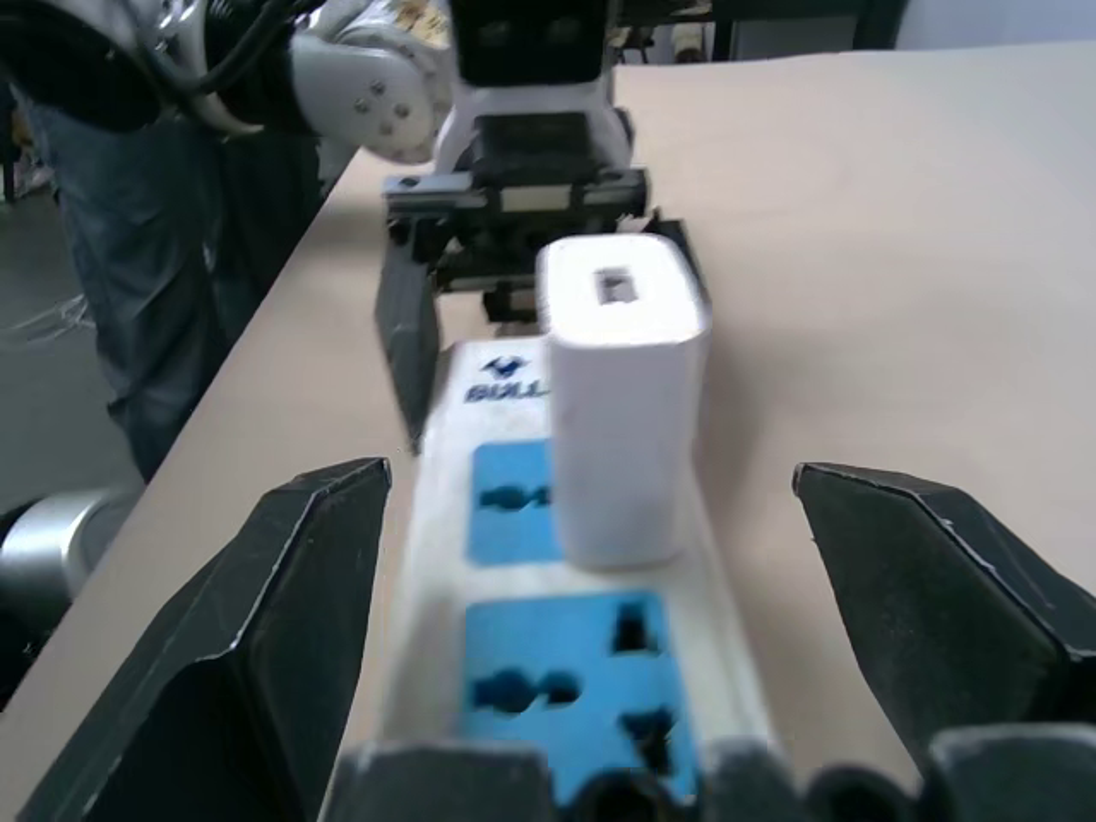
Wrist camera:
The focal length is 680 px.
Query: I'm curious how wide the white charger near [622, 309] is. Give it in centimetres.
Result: 2.1 cm
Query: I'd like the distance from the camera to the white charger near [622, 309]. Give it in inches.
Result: 3.9 in
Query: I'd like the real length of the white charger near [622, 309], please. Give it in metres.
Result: 0.056 m
